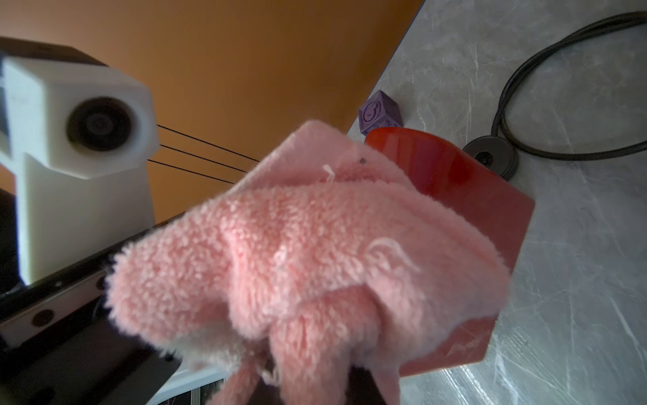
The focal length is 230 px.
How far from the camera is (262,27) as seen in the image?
1.329 ft

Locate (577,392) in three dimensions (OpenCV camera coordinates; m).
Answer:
(0.231, 0.160, 0.200)

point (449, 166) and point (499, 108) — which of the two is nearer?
point (449, 166)

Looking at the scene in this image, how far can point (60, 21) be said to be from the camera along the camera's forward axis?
321mm

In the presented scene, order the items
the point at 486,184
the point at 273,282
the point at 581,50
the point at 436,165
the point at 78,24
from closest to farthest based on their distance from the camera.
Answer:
the point at 273,282 → the point at 436,165 → the point at 486,184 → the point at 581,50 → the point at 78,24

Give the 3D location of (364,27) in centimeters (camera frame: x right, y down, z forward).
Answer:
(9.9, -32.2, 46.0)

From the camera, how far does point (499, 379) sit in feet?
0.788

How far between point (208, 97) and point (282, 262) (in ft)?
1.552

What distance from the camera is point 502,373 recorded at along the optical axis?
0.239 metres

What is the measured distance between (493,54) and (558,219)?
0.737 feet

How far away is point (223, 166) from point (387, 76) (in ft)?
1.321

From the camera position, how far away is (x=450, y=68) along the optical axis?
0.363 metres

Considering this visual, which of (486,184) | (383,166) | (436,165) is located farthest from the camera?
(486,184)

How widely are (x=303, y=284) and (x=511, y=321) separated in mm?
304

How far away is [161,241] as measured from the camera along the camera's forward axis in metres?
0.061

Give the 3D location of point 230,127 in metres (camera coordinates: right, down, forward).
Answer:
(-0.181, -0.139, 0.481)

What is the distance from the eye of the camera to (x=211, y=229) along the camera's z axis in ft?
0.199

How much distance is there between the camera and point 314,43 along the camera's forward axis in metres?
0.445

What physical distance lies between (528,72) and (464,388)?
361 millimetres

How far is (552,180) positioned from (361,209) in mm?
303

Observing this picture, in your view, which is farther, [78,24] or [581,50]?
[78,24]

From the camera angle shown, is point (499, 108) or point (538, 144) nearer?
point (538, 144)

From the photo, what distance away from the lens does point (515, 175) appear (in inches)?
10.55
